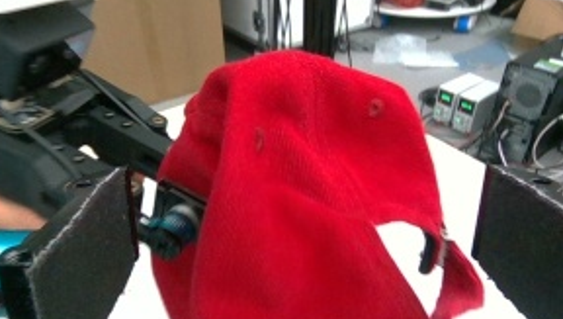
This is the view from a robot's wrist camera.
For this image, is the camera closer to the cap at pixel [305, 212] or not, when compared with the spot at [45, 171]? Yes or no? Yes
